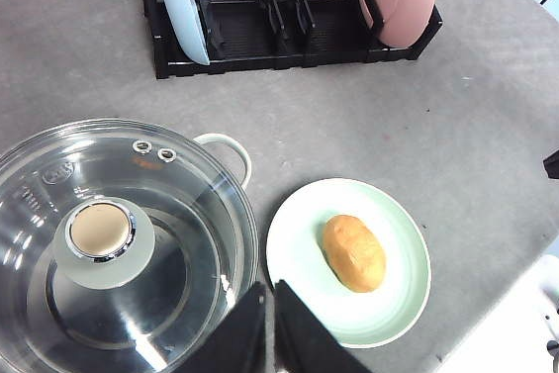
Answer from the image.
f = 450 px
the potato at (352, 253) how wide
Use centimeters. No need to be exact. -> About 7 cm.
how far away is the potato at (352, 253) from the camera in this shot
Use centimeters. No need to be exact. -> About 51 cm.
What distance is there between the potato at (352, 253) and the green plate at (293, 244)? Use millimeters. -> About 78 mm.
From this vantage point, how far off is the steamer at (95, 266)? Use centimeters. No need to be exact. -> About 32 cm.
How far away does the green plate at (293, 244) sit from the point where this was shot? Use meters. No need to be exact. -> About 0.55 m.
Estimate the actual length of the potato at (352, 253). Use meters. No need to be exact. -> About 0.10 m.
